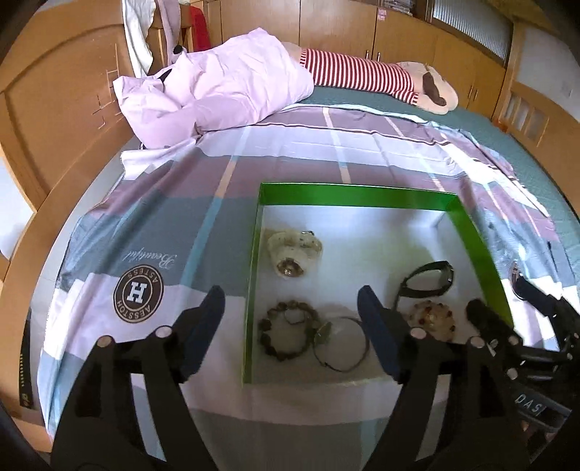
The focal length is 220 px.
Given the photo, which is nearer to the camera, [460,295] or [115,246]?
[460,295]

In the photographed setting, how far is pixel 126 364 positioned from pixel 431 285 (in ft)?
1.00

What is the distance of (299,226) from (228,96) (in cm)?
37.9

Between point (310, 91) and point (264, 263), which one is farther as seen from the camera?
point (310, 91)

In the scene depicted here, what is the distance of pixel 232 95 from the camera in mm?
447

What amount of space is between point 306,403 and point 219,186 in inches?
12.85

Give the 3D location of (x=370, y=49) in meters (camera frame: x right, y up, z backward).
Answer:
(0.407, 0.915, -0.792)

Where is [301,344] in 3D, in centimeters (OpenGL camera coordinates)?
(1.2, -11.4, -20.1)

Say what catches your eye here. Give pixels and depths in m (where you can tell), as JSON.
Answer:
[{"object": "thin wire bangle", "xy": [343, 344]}, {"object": "cream bead bracelet", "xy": [294, 252]}, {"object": "white floor", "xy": [356, 247], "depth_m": 0.276}, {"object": "dark brown bead bracelet", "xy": [286, 335]}, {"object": "round brown badge", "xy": [139, 294], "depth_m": 0.223}]

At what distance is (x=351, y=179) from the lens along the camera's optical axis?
1.217ft

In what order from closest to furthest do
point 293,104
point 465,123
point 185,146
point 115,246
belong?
point 115,246, point 185,146, point 293,104, point 465,123

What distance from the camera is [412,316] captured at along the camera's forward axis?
21.6 centimetres

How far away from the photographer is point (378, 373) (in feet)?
0.59

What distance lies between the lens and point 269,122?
1.690 feet

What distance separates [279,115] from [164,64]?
1.461 ft

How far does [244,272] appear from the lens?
0.25 metres

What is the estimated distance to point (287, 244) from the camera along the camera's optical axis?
238mm

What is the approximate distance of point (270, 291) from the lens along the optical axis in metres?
0.24
